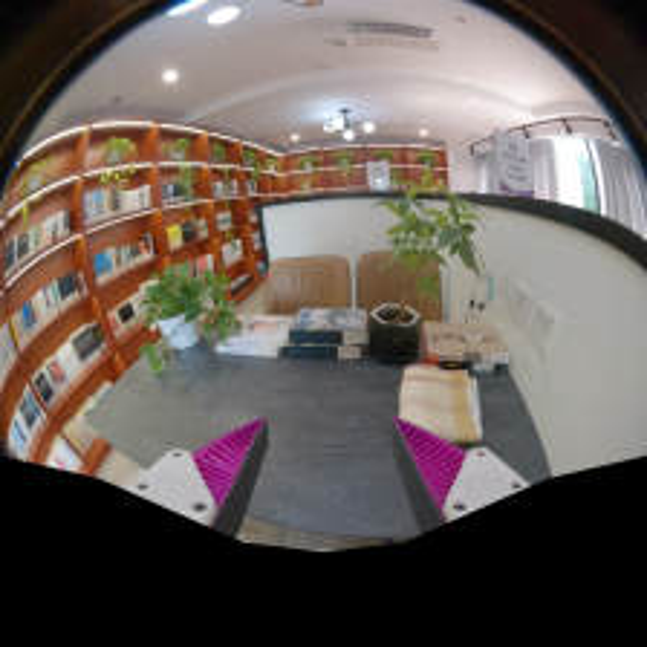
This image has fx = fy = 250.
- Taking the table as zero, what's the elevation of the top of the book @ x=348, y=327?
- 8.1cm.
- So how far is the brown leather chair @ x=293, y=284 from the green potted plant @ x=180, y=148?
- 214.0cm.
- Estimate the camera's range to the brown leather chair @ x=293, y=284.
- 119.9cm.
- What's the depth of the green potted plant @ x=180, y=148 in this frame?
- 176.9cm.
